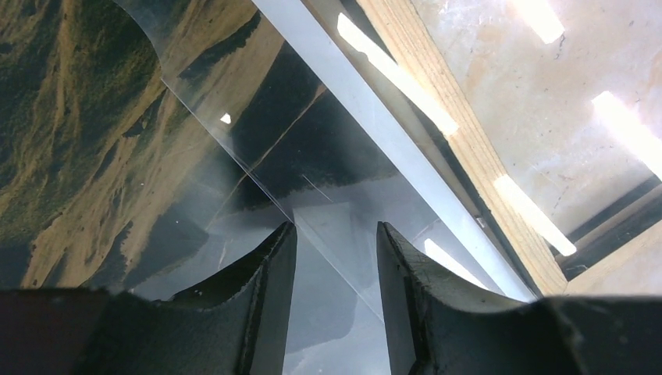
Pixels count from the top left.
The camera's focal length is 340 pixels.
> Roughly how far is point <354, 312> from point <297, 196> in the actual scene? Report lengths in cm. No need to be exact.
8 cm
> Between point <204, 110> and point <221, 333>, how far is it? Report lengths in cm. No need to be exact.
10 cm
> how far between point <185, 33> and point <297, 320>
Report lengths in cm. No need to be exact.
14 cm
> Distance from camera: which is greater, point <297, 196> or point <297, 320>?
point <297, 320>
> whats closer to the camera point <185, 33> or point <569, 103>
point <185, 33>
> Checking: how far is point <204, 110> from my camera right now? Report lengths in cm. No need to be exact.
13 cm
> What is the depth value of point <354, 312>? Report lengths in cm. No need to be exact.
18 cm
> I want to know how far point <221, 333> is from the camera. Report lengths in cm. No need to be exact.
5 cm
